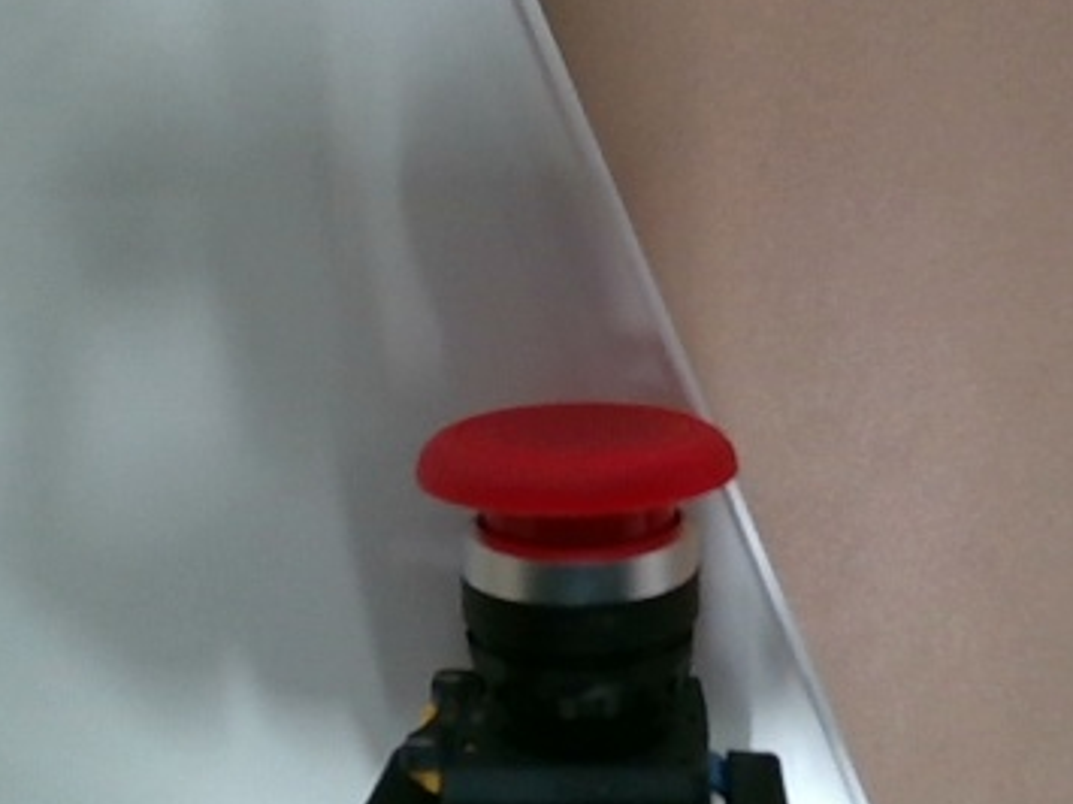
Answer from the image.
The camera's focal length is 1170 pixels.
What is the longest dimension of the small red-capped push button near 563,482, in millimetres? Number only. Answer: 36
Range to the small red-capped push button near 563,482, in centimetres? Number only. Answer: 13.4
